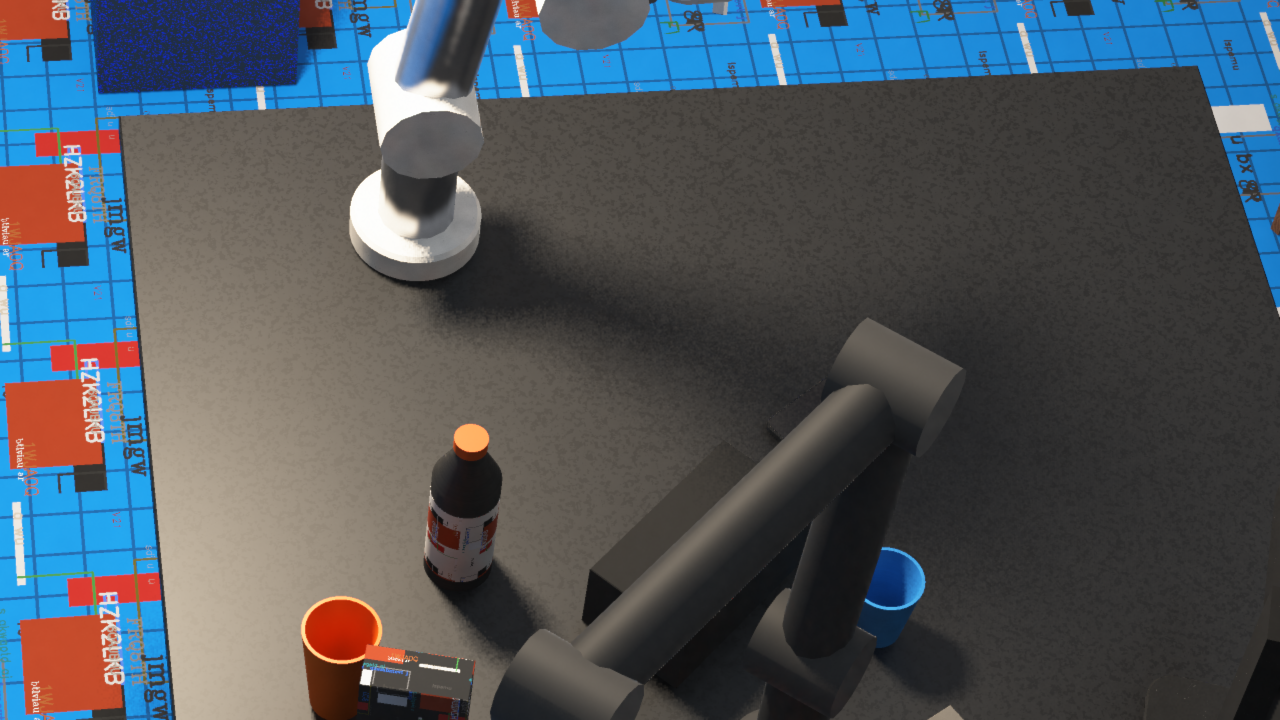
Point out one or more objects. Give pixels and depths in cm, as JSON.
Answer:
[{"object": "bottle", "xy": [463, 513], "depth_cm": 323.1}]

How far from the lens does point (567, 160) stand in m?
3.65

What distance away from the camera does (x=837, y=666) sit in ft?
9.99

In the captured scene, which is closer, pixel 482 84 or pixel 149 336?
pixel 149 336

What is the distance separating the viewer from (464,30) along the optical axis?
3.30m

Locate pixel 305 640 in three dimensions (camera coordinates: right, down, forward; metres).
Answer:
(-0.284, 0.238, 3.149)

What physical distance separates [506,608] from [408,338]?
0.32m

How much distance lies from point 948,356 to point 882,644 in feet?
1.14

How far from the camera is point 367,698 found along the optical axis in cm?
306.9

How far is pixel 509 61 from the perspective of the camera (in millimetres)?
4877

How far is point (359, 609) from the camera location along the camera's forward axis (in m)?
3.18

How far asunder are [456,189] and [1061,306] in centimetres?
59.7

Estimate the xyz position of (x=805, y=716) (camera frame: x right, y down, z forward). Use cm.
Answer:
(13.9, 29.9, 311.2)

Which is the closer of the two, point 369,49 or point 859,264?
point 859,264

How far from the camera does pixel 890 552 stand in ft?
10.86

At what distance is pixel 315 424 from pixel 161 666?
0.91 meters

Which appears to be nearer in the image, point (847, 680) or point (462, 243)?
point (847, 680)

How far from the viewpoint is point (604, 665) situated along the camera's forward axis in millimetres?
2699
